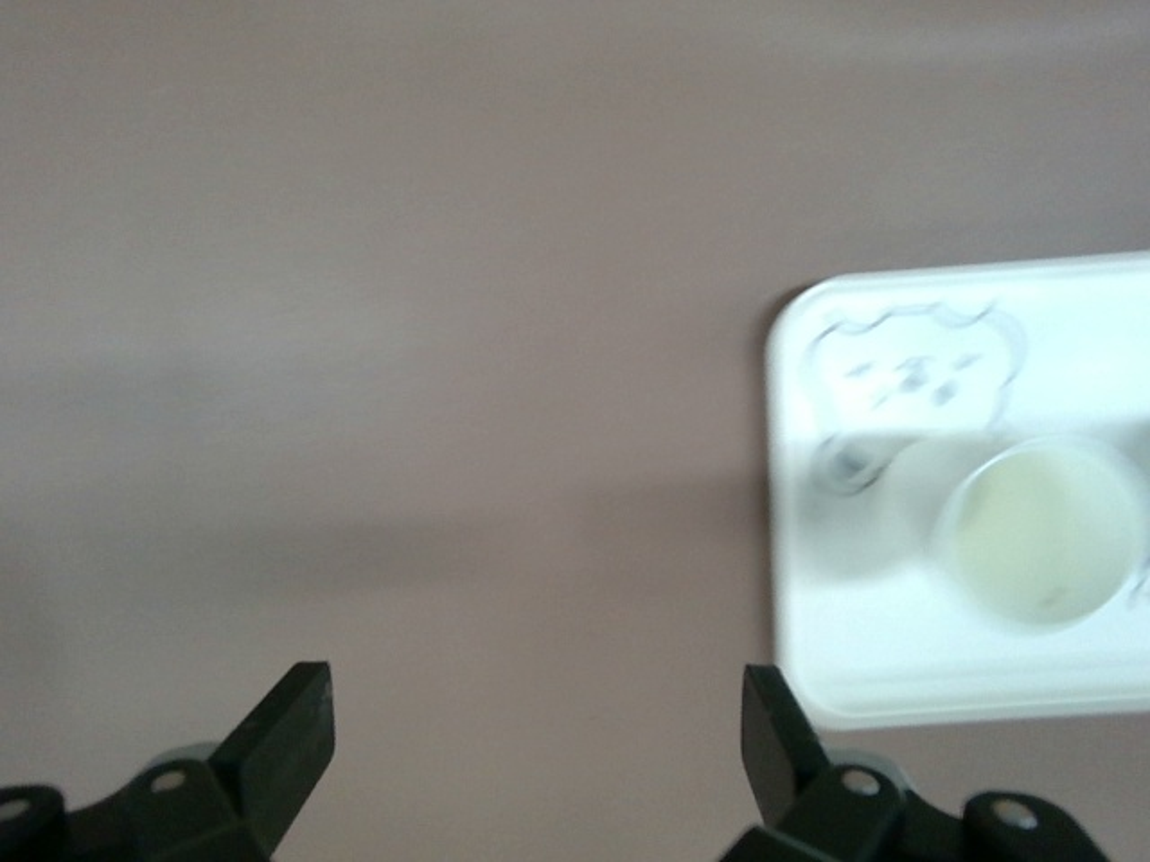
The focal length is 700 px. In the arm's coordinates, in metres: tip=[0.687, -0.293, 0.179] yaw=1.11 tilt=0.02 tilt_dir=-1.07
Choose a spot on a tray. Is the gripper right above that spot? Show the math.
Tray: pixel (863, 667)
Going straight down, the gripper lands at: (565, 523)
Gap right in the picture ≈ 0.149 m
Gap up in the picture ≈ -0.077 m
Picture right, in the arm's axes = (cos(yaw), sin(yaw)) = (cos(1.11), sin(1.11)) = (0.445, 0.896)
Picture up, in the arm's axes = (-sin(yaw), cos(yaw)) = (-0.896, 0.445)
Move = gap right × picture right + gap up × picture up = 0.149 × (0.445, 0.896) + (-0.077) × (-0.896, 0.445) = (0.135, 0.099) m
Goal = tip + move = (0.687, -0.293) + (0.135, 0.099) = (0.822, -0.194) m
Length of the move = √(0.135² + 0.099²) = 0.167 m
Lined up (within 0.02 m)? 0.167 ≥ 0.02, so no
